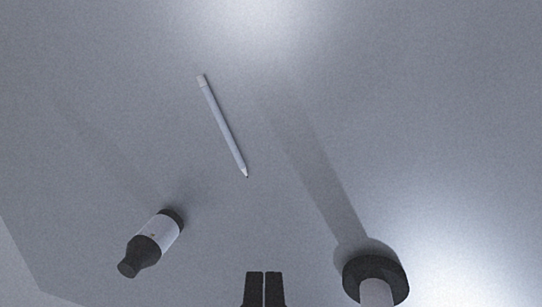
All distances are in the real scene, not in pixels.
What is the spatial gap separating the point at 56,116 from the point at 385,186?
506 mm

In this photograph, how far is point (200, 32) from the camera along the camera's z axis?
30.4 cm

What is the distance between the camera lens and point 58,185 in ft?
1.589

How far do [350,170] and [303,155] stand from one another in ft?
0.196

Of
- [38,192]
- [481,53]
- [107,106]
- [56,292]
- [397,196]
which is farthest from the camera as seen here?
[56,292]

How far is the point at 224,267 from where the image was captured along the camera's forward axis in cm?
46.8

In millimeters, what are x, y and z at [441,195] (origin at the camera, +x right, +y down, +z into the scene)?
(202, 50, 317)

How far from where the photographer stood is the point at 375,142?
0.309m

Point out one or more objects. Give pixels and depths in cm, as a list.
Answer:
- pen (221, 123): 33.6 cm
- bottle (151, 242): 37.5 cm

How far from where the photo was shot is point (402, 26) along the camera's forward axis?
25.8cm

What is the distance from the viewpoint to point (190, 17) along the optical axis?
0.300m

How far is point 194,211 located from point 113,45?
0.263 m

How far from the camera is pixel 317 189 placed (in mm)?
354

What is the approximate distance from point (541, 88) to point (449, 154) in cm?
9.1

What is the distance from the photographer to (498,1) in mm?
235

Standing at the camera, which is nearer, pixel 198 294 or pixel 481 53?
pixel 481 53

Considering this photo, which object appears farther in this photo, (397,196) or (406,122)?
(397,196)

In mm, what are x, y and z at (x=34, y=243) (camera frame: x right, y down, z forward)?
(-569, 217, 600)
